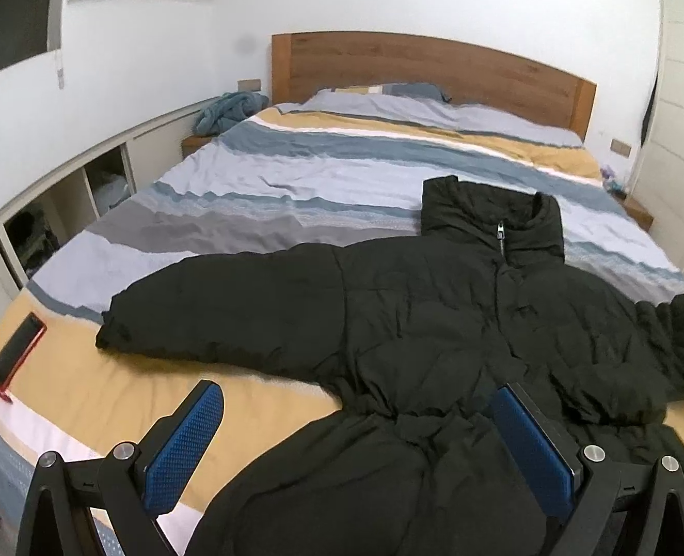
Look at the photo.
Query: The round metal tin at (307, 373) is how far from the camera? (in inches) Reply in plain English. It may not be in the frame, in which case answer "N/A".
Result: N/A
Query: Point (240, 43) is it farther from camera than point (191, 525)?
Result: yep
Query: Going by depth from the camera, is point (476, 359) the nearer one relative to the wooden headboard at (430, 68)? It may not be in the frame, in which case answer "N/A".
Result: yep
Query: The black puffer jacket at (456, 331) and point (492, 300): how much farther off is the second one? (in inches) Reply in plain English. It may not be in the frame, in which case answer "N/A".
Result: Point (492, 300) is 2.4 inches farther back.
